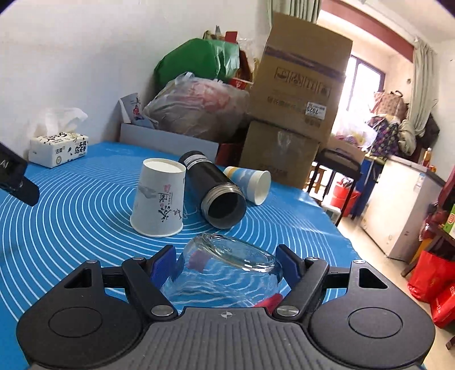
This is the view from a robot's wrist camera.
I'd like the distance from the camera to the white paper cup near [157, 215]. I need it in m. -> About 0.23 m.
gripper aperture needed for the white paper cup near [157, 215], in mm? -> About 56 mm.
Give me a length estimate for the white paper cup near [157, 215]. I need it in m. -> About 0.09 m.
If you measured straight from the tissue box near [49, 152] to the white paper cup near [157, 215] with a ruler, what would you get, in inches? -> About 12 in.
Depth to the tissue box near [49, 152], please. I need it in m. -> About 0.30 m.
